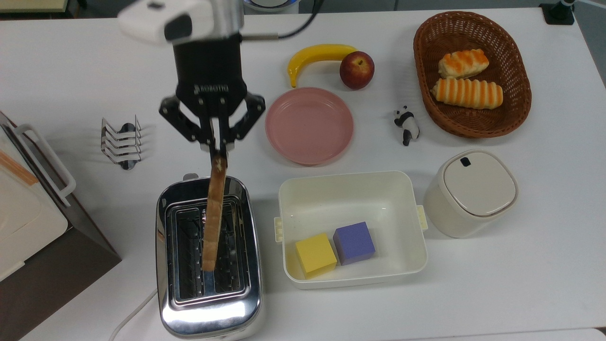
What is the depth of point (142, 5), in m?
0.415
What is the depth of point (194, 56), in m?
0.451
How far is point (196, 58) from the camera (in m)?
0.452
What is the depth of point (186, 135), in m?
0.527
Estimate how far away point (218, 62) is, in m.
0.458
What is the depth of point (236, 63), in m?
0.476
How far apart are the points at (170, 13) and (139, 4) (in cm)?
4.5
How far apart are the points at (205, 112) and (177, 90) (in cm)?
4.0
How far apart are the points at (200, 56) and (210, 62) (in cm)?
1.2
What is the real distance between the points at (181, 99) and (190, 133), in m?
0.046
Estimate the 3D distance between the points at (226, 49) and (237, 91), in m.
0.060
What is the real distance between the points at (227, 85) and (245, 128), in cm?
5.9
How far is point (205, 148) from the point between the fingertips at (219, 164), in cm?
3.3
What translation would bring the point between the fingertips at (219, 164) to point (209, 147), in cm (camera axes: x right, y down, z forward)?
-0.7, -2.2, -2.9
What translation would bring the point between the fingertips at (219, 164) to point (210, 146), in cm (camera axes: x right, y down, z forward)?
-0.5, -2.3, -3.0
